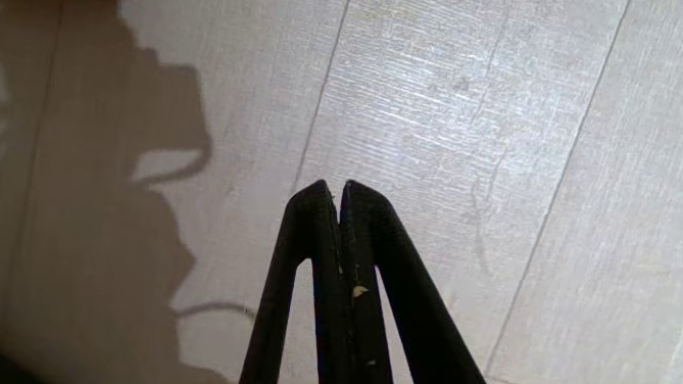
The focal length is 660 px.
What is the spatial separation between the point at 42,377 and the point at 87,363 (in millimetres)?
45

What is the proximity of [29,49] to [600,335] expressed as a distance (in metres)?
0.54

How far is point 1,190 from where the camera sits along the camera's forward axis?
51.7 centimetres

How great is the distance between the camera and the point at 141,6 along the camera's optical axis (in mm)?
496

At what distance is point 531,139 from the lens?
55.3 centimetres

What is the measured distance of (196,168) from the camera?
53.0cm

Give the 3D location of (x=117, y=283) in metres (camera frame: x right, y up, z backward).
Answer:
(-0.192, -0.078, -0.546)

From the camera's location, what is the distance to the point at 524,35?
0.53 m

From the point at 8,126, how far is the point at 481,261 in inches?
15.98

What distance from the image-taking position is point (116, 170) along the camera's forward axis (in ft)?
1.72

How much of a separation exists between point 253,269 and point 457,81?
0.743 ft

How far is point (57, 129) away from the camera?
0.51m

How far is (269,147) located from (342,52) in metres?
0.09

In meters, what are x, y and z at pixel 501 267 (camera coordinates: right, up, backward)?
(0.136, -0.065, -0.575)

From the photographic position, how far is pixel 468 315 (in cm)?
58.0

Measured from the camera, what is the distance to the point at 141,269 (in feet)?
1.79

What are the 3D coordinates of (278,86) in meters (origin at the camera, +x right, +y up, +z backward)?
(-0.051, 0.083, -0.521)

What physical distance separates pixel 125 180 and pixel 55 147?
0.06 m
